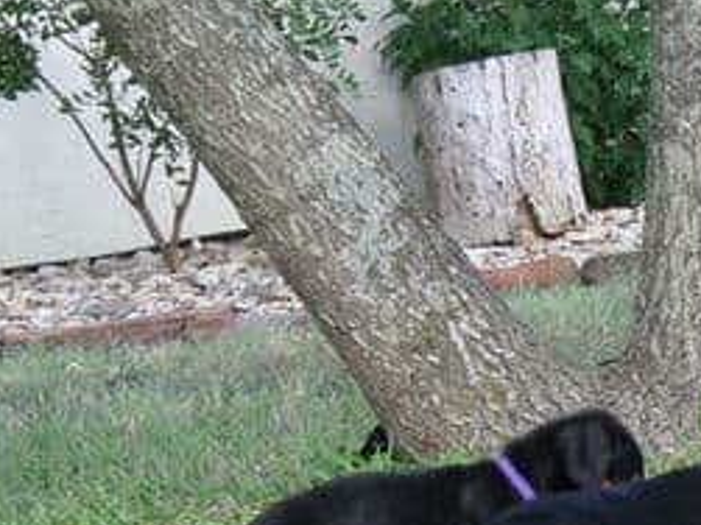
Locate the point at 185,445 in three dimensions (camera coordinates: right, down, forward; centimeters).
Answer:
(-49, 54, 777)

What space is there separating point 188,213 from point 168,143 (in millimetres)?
891

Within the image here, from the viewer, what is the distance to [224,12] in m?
6.42

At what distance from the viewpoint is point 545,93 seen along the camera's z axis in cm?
1227

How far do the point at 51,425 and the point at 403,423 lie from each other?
2090mm

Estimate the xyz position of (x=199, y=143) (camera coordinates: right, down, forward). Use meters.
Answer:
(-0.37, -0.29, 6.47)

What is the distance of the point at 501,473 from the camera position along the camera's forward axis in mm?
5099

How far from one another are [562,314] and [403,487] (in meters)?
4.70

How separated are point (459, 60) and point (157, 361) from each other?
141 inches

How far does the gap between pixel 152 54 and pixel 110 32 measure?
15cm

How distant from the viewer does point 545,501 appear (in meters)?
4.54

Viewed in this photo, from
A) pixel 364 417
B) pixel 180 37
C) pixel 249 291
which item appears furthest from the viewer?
pixel 249 291

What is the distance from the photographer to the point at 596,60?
12.7 metres

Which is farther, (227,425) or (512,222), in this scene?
(512,222)

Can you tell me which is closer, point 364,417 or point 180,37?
point 180,37

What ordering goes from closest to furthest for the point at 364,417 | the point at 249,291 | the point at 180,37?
1. the point at 180,37
2. the point at 364,417
3. the point at 249,291

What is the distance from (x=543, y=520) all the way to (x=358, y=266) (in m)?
2.18

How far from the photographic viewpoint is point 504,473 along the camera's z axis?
509cm

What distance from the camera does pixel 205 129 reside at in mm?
6442

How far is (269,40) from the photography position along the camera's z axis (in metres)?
6.50

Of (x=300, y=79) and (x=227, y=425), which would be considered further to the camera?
(x=227, y=425)

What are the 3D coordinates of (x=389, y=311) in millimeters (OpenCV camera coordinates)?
(99, 123, 6561)

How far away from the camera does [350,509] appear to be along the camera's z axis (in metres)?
4.93
